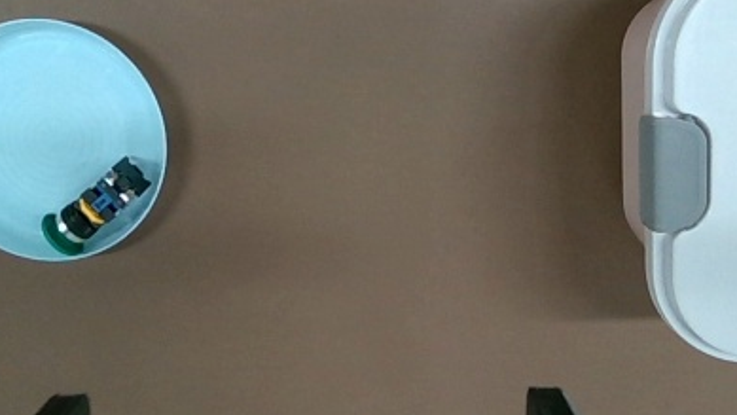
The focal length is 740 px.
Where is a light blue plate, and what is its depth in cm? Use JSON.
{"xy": [36, 107], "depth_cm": 56.4}
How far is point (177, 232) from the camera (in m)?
0.58
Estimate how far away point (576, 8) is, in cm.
53.7
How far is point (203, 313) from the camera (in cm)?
58.7
